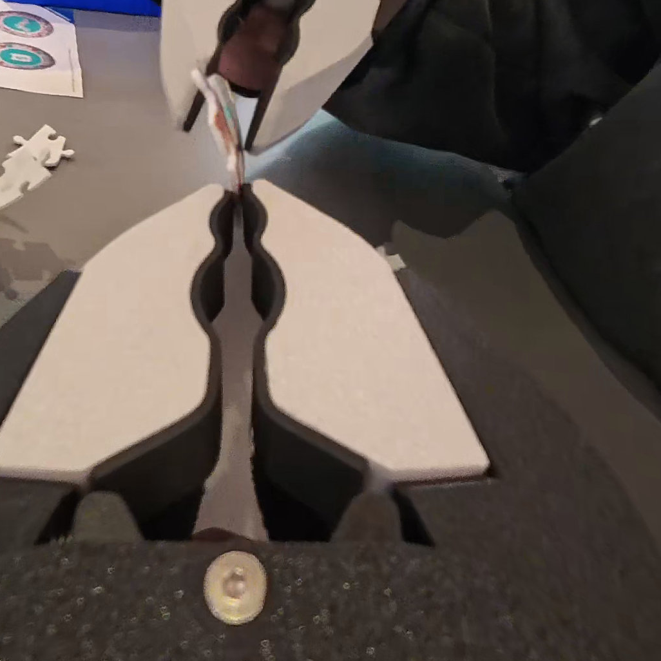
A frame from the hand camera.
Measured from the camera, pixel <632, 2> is 0.331 meters away.
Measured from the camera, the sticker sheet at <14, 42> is 0.313 meters away.
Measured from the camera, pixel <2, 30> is 0.316 meters away.
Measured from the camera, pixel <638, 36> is 0.342 meters away.
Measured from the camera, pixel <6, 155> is 0.249 meters away.
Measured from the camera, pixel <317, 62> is 0.145 meters away.
